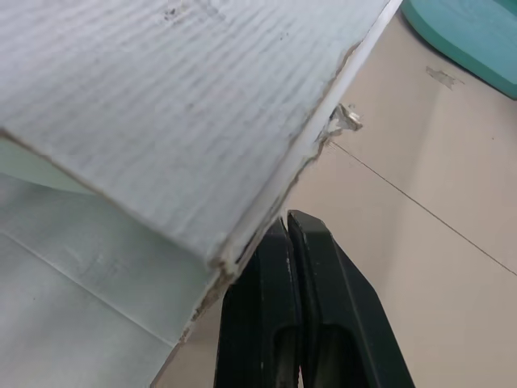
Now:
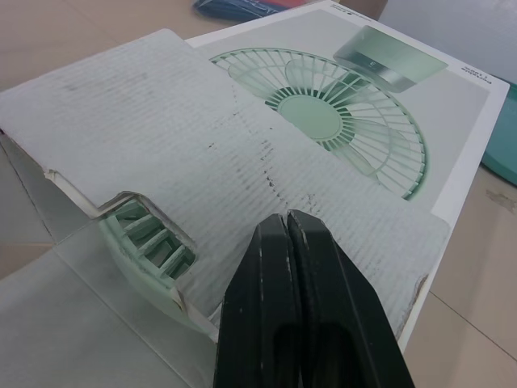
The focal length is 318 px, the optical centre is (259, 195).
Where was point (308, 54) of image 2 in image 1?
out of view
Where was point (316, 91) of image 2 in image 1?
out of view
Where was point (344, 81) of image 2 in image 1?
out of view
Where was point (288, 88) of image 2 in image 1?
out of view
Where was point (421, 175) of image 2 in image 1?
out of view
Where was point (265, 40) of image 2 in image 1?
out of view
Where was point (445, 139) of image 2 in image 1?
out of view
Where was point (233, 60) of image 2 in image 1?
out of view
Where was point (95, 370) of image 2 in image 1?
out of view
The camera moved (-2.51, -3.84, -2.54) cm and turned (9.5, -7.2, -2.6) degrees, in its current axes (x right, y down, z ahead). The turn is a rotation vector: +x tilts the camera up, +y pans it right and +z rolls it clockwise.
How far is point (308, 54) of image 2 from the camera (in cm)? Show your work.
In image 1: out of view, so can't triangulate
Depth by eye ≈ 17.9 cm
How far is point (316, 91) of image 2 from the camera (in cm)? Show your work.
In image 1: out of view, so can't triangulate
Depth by eye ≈ 15.7 cm
